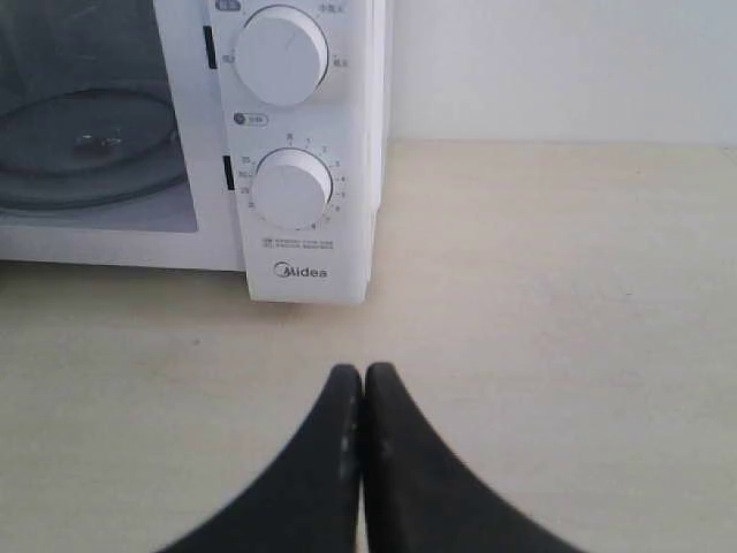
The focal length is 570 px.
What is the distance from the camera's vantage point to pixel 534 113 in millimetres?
637

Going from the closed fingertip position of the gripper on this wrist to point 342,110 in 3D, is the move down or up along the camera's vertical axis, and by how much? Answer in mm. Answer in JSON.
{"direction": "up", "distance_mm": 109}

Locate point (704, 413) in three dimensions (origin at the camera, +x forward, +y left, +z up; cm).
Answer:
(33.4, -19.7, -9.3)

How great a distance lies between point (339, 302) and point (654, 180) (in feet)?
1.251

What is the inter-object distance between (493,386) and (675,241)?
0.245 metres

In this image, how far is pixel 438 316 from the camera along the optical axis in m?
0.406

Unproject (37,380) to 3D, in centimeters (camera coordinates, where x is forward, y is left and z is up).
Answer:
(35.8, 20.6, -8.0)

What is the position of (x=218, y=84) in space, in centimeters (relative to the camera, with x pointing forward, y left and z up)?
(32.0, 8.3, 9.4)

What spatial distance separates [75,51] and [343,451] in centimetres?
67.9

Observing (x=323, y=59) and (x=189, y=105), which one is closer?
(x=323, y=59)

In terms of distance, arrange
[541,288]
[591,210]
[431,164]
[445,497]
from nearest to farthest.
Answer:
1. [445,497]
2. [541,288]
3. [591,210]
4. [431,164]

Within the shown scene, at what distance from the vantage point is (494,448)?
0.313m

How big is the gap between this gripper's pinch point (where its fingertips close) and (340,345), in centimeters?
26.4

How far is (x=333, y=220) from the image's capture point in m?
0.349

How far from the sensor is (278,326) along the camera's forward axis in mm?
397

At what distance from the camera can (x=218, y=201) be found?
14.92 inches

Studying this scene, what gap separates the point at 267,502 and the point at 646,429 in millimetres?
315

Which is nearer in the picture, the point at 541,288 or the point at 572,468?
the point at 572,468

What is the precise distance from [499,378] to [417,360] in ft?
0.172

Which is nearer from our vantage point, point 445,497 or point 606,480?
point 445,497

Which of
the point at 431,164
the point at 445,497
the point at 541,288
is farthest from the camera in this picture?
the point at 431,164

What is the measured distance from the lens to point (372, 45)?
0.299 meters

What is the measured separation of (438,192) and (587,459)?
31.0 centimetres

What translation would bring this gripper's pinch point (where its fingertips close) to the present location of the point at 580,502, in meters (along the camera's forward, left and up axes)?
(0.167, -0.108, -0.093)

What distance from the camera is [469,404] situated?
0.340 m

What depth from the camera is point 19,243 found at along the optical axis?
421 millimetres

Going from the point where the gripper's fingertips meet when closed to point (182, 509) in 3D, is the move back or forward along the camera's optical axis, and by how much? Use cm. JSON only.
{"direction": "forward", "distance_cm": 16.5}
